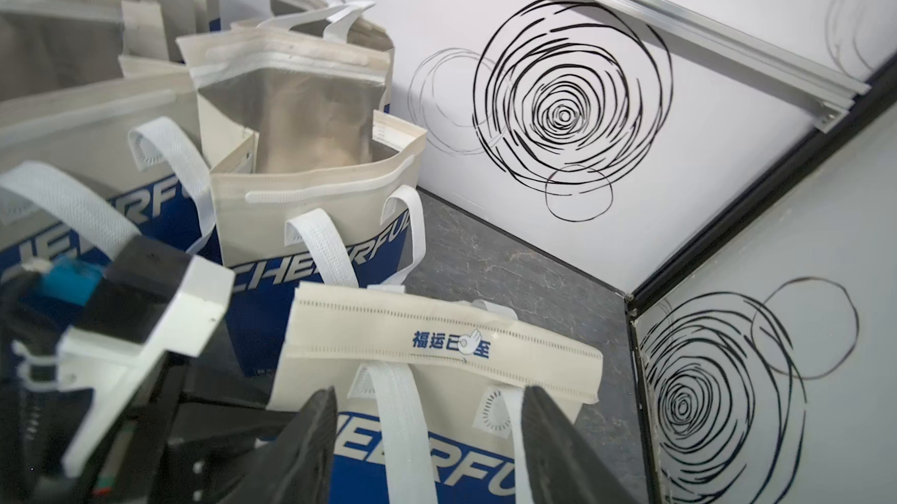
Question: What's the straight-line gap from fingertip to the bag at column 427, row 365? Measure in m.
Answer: Around 0.107 metres.

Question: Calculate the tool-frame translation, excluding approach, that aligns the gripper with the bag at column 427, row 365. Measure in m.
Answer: Left by 0.002 metres, then down by 0.076 metres.

